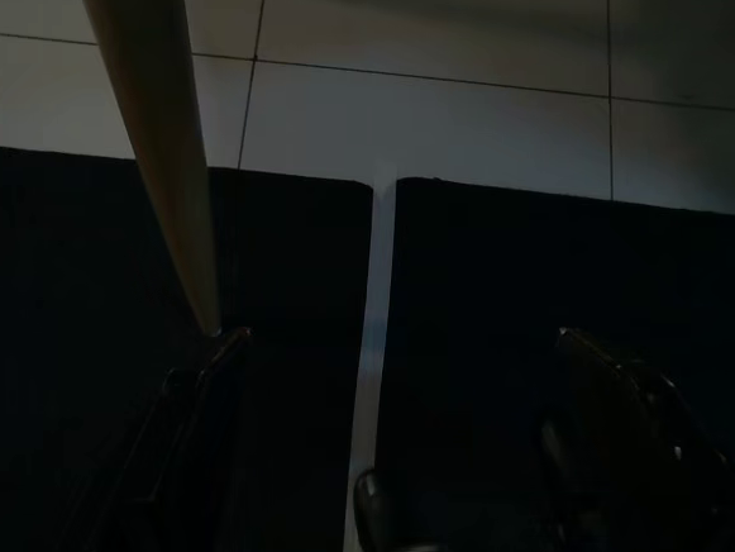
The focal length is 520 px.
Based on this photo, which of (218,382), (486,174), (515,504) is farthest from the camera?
(486,174)

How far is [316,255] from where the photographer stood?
705mm

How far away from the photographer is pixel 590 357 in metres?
0.10

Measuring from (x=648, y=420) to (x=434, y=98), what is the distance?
0.79 meters

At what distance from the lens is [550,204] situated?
77.4cm

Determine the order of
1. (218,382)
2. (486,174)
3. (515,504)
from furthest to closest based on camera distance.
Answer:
(486,174) → (515,504) → (218,382)

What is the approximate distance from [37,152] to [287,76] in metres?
0.37

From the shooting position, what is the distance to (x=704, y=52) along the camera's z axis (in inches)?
34.73

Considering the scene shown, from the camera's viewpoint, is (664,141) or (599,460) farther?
(664,141)

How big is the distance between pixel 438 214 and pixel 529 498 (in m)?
0.39

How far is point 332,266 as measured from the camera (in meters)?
0.70

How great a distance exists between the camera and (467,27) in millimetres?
855

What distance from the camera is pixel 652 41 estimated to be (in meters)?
0.88

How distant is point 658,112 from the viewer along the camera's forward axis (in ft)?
2.79

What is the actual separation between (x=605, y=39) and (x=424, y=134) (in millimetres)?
376

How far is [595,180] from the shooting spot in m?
0.81

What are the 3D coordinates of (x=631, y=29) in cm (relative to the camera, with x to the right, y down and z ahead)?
(45.2, -42.1, 87.9)

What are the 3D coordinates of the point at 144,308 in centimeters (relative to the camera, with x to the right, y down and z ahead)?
(-28.5, 4.2, 66.3)

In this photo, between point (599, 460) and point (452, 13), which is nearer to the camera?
point (599, 460)

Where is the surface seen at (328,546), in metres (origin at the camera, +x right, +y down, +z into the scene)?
(-0.046, 0.323, 0.609)

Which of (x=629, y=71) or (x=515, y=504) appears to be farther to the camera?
(x=629, y=71)

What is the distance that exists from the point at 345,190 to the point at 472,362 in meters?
0.30

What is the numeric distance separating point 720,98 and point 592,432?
100.5 cm
